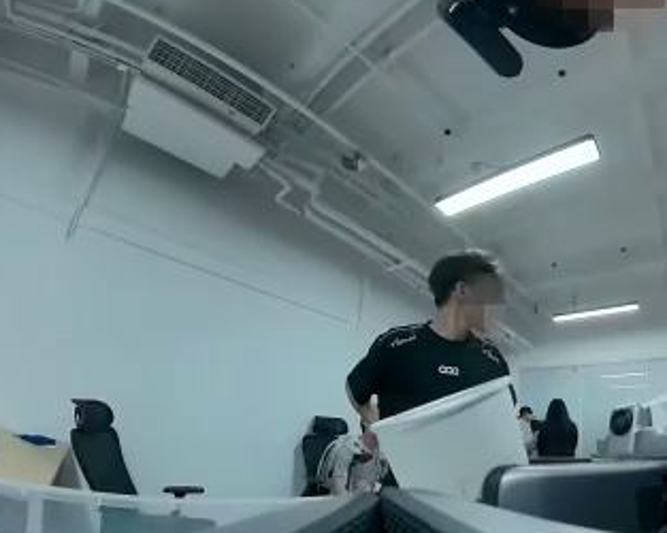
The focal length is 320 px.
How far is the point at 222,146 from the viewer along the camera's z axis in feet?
7.560

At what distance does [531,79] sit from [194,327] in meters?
3.203

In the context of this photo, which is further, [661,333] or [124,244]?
[661,333]

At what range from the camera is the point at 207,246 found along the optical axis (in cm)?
263.4

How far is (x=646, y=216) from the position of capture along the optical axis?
2926 mm

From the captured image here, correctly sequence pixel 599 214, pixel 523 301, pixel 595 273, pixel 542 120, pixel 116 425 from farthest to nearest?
1. pixel 523 301
2. pixel 595 273
3. pixel 599 214
4. pixel 542 120
5. pixel 116 425

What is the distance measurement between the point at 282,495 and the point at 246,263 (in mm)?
2019

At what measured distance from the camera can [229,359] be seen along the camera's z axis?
246.0 cm

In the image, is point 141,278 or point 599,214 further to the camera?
point 599,214

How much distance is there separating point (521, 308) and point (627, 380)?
219.9 centimetres

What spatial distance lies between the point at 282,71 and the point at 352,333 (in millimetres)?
2441

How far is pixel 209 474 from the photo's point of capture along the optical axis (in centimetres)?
205.1

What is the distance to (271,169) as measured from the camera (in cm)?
249.6

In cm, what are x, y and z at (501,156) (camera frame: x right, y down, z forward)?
(159.7, -113.2, 289.8)

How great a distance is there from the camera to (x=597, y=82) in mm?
1937

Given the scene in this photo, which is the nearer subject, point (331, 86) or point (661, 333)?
point (331, 86)

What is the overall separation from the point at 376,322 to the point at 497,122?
7.720ft

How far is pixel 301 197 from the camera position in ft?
9.676

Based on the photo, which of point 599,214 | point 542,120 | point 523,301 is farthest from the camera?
point 523,301

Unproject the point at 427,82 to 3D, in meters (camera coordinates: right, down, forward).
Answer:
(0.694, -1.490, 2.405)

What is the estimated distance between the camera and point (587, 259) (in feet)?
13.249

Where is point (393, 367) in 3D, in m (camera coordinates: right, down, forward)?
(0.203, 0.348, 1.056)

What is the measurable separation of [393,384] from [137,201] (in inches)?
92.55
